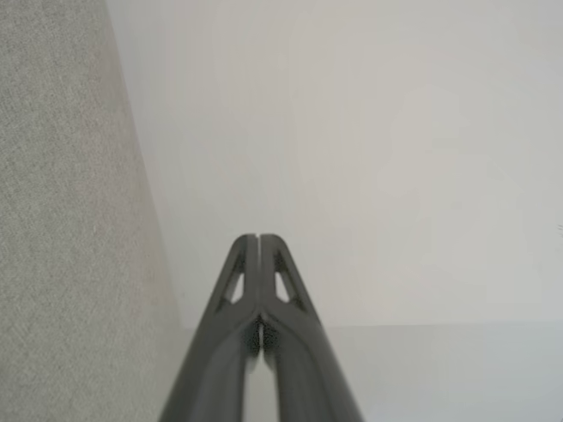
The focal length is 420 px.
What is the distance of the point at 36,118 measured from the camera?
8.79 inches

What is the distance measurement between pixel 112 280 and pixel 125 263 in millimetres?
28

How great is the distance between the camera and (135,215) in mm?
380

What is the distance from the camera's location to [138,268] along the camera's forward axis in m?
0.387

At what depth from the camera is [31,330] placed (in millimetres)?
222

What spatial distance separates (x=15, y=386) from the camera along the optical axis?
0.692ft

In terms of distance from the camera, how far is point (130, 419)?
36.1 cm

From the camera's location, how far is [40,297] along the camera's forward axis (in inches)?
9.03

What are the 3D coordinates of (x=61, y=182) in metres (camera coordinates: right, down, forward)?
(-0.132, -0.017, 0.247)

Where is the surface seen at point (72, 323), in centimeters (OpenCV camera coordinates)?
(-13.0, 7.1, 26.3)

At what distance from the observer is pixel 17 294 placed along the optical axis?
8.23 inches

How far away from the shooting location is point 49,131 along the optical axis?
235 millimetres

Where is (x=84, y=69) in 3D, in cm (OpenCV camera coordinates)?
(-13.8, -9.9, 28.2)

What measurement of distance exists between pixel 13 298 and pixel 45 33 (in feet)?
0.494
